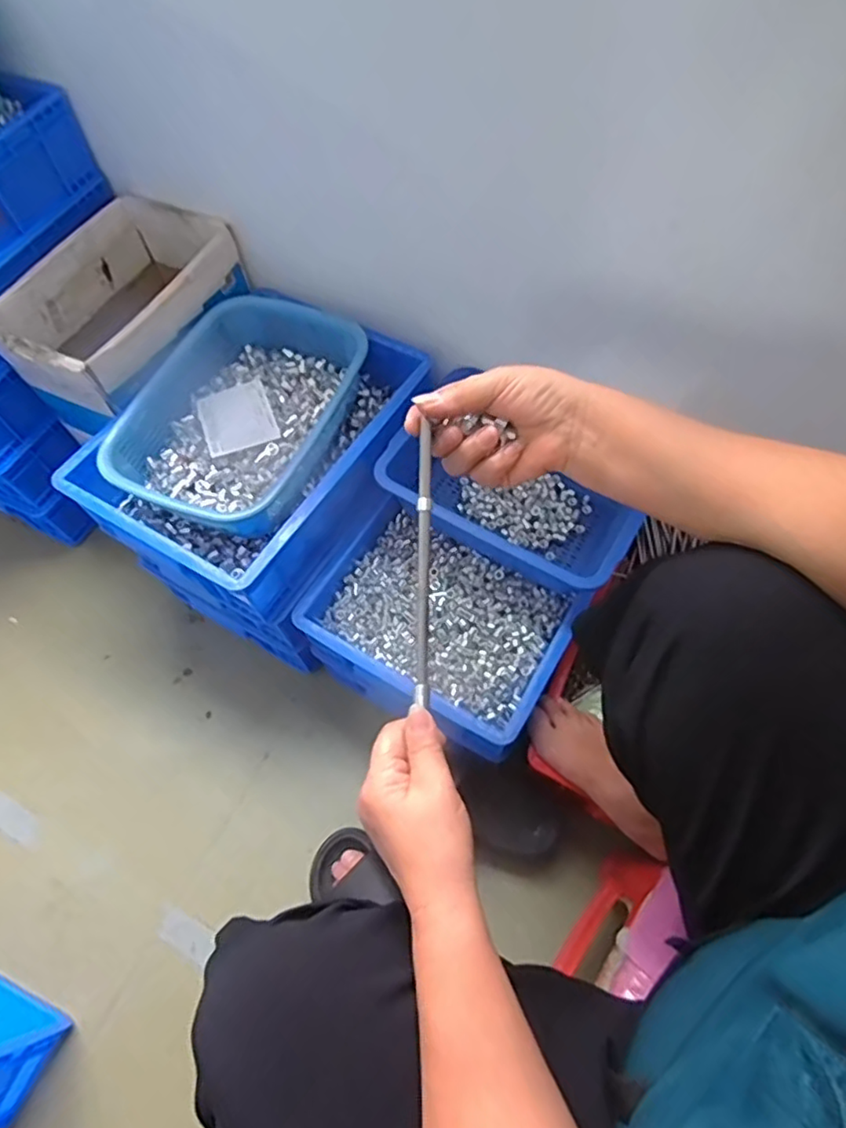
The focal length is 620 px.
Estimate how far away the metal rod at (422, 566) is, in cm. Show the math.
Edge pixels: (423, 419), (422, 707)
Real size ~ 19.8 cm
Size in pixels = sqrt((423 - 422)**2 + (707 - 419)**2) = 288 px
Depth = focal length * real size / size in pixels = 620 * 19.8 / 288 = 42.6 cm
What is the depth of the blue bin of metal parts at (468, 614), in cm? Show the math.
Edge pixels: (305, 597), (529, 716)
Real size ~ 33.0 cm
Size in pixels = sqrt((529 - 305)**2 + (716 - 597)**2) = 254 px
Depth = focal length * real size / size in pixels = 620 * 33.0 / 254 = 80.6 cm
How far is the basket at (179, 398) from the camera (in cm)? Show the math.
Edge pixels: (289, 301), (180, 515)
Real size ~ 31.3 cm
Size in pixels = sqrt((289 - 180)**2 + (515 - 301)**2) = 240 px
Depth = focal length * real size / size in pixels = 620 * 31.3 / 240 = 80.9 cm
